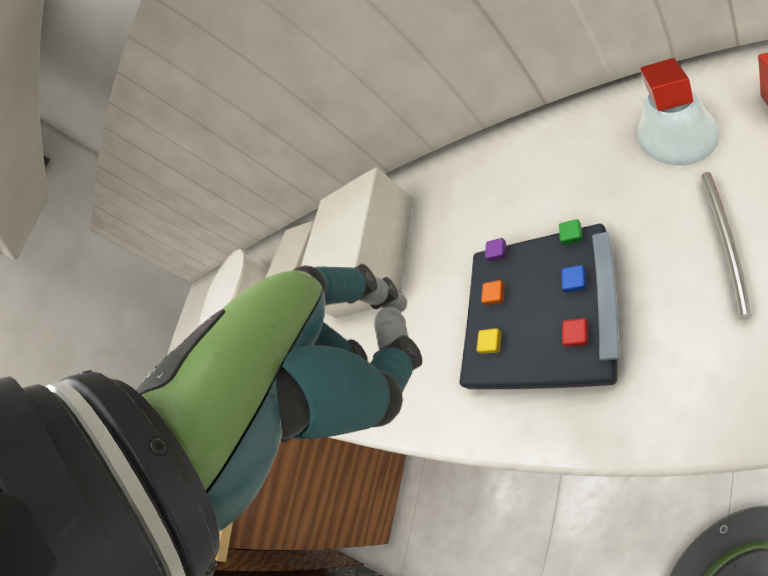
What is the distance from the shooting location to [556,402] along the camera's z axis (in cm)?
33.5

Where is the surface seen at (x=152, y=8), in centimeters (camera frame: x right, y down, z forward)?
(-40.5, -48.8, 40.7)

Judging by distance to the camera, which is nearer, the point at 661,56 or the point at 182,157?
the point at 661,56

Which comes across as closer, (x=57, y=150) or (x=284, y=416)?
(x=284, y=416)

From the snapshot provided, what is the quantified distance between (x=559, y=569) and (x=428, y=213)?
47.15 inches

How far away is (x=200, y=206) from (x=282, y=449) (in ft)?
2.710

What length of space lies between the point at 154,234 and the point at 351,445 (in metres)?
1.155

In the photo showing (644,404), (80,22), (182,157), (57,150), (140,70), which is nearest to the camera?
(644,404)

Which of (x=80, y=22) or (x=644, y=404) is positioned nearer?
(x=644, y=404)

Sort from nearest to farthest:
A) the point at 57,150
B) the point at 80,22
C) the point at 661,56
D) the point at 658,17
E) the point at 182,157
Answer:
the point at 658,17 < the point at 661,56 < the point at 182,157 < the point at 80,22 < the point at 57,150

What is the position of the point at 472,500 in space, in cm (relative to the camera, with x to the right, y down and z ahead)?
(33.8, 81.2, 119.4)

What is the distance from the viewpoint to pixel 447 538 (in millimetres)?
1175

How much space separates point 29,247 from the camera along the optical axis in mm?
1428

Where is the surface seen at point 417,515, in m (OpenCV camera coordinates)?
(0.141, 0.956, 1.314)

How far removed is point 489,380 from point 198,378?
13.72 inches

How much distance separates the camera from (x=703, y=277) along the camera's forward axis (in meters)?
0.265

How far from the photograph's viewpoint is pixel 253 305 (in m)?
0.107

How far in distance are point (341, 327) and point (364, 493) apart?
988 millimetres

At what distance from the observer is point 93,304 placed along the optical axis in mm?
1722

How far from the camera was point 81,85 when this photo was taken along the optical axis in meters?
1.242

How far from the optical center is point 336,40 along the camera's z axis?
47.5 centimetres

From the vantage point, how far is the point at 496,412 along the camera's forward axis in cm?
37.8

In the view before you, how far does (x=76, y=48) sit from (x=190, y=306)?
1.471 meters
